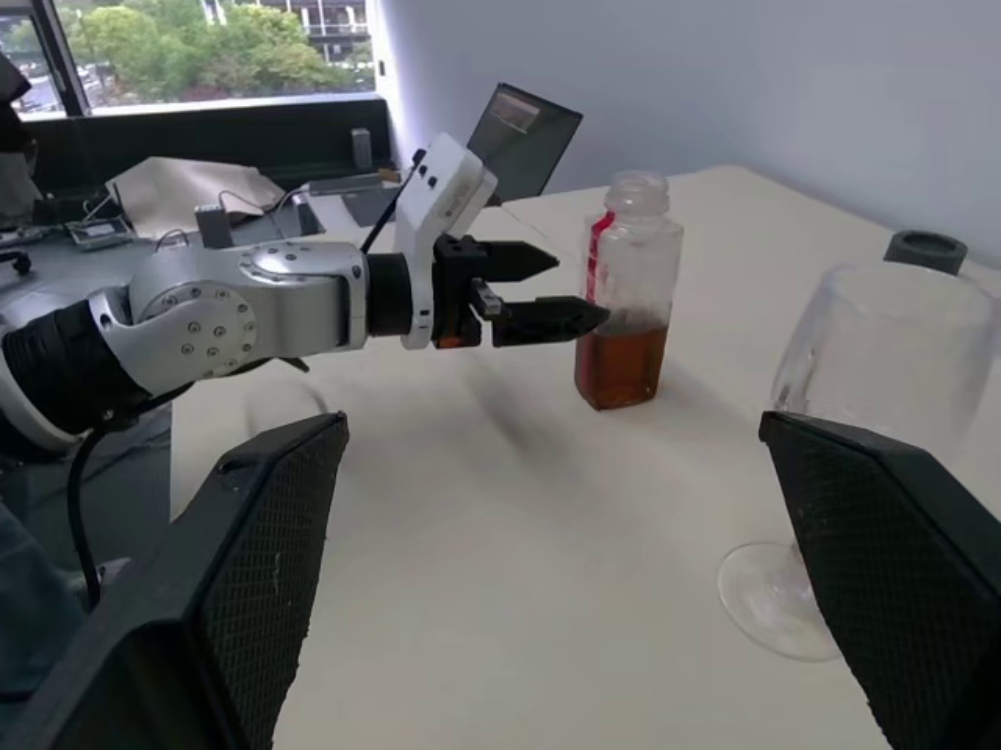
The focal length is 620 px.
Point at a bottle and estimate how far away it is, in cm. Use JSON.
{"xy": [634, 249], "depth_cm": 36.1}
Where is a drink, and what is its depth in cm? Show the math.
Location: (617, 374)
Edge pixels: (576, 373), (660, 364)
Size in pixels = sqrt((660 - 576)**2 + (373 - 364)**2) = 84 px
True size ~ 5.6 cm
Depth = focal length * true size / size in pixels = 620 * 5.6 / 84 = 41.3 cm
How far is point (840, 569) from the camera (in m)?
0.08
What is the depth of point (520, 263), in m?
0.39
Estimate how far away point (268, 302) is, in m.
0.30
